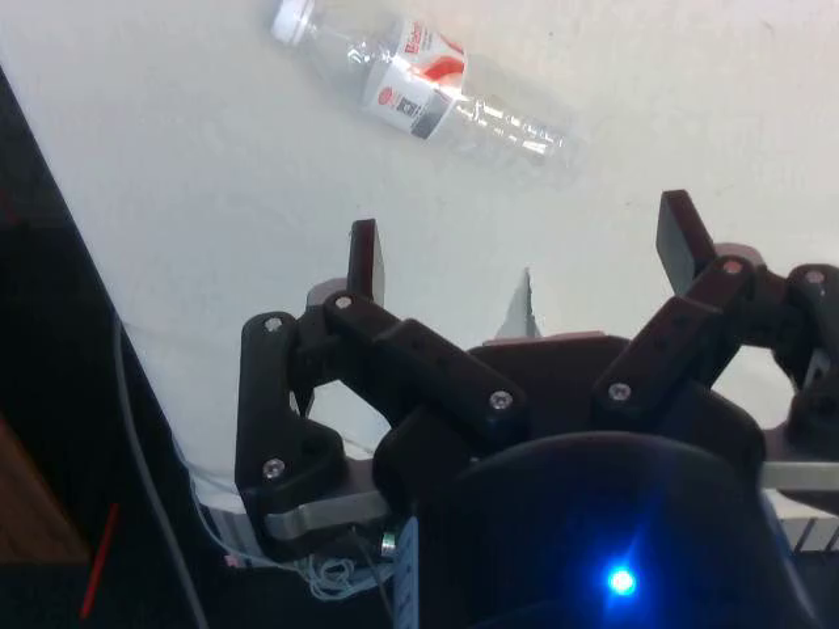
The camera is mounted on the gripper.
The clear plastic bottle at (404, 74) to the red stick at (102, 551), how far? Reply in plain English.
The actual distance between the clear plastic bottle at (404, 74) and the red stick at (102, 551) is close to 88.4cm.
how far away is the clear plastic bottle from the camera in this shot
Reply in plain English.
Seen from the camera, the clear plastic bottle lies at a depth of 50.1cm.
